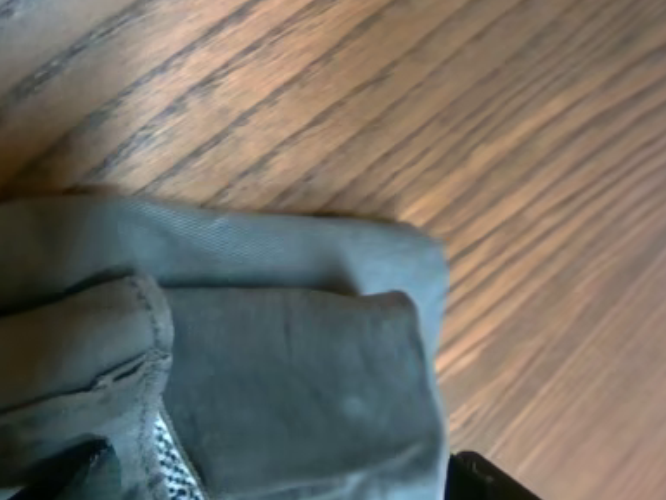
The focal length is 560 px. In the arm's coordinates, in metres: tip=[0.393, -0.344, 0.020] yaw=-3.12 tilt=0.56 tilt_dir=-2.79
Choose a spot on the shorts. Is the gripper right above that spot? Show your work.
Shorts: pixel (301, 376)
Where the gripper would land: (232, 421)
Offset right in the image ≈ 0.016 m
Offset up in the image ≈ 0.007 m
Image right, in the arm's axes = (cos(yaw), sin(yaw)) = (cos(-3.12), sin(-3.12)) = (-1.000, -0.022)
Image up, in the arm's axes = (-sin(yaw), cos(yaw)) = (0.022, -1.000)
Move = offset right × image right + offset up × image up = 0.016 × (-1.000, -0.022) + 0.007 × (0.022, -1.000) = (-0.016, -0.007) m
Target = tip + move = (0.393, -0.344) + (-0.016, -0.007) = (0.377, -0.351) m
Distance to move = √((-0.016)² + (-0.007)²) = 0.017 m
Lined up (within 0.02 m)? 0.017 < 0.02, so yes
